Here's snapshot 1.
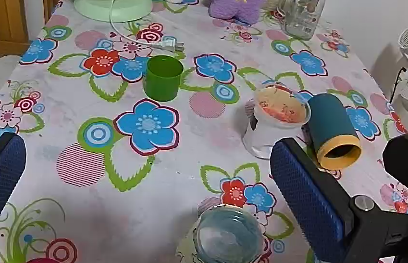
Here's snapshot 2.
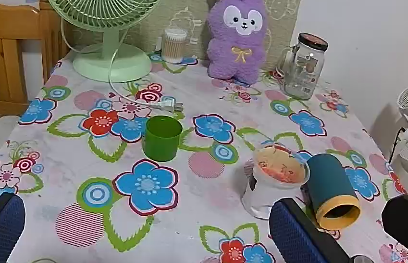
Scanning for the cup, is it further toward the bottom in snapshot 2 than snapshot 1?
Yes.
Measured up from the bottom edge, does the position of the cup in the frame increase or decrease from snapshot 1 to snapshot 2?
Decrease.
